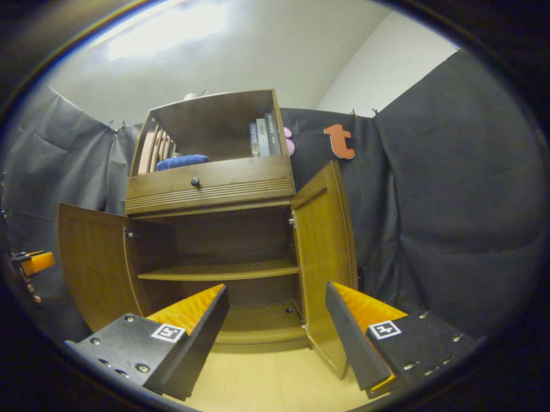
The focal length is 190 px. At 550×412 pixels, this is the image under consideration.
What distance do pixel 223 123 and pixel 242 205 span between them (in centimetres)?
63.3

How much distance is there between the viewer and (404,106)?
2.798ft

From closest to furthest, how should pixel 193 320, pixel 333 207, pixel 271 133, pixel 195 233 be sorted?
pixel 193 320 < pixel 333 207 < pixel 271 133 < pixel 195 233

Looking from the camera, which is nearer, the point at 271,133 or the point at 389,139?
the point at 271,133

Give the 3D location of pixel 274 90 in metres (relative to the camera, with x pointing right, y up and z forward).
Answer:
(-0.004, 0.588, 0.674)

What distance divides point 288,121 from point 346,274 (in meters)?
1.075

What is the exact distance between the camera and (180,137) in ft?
2.920

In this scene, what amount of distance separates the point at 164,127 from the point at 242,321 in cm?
113.8

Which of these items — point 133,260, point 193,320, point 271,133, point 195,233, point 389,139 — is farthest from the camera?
point 389,139

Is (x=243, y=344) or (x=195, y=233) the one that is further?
(x=195, y=233)

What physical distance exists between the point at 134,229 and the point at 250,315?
0.628 m

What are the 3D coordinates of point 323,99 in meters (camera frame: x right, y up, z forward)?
(0.683, 1.695, 2.112)

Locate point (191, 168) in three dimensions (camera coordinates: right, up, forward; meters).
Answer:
(-0.252, 0.129, 0.502)

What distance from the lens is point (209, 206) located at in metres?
0.489

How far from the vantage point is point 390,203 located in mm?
973

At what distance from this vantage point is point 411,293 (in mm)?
791

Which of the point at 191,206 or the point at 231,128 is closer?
the point at 191,206

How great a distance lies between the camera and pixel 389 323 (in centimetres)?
6.3

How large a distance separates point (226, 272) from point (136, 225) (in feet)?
1.169

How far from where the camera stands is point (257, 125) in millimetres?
709

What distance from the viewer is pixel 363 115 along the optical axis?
1263 mm

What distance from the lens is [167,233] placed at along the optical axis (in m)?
0.718

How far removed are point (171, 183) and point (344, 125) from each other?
114.9cm
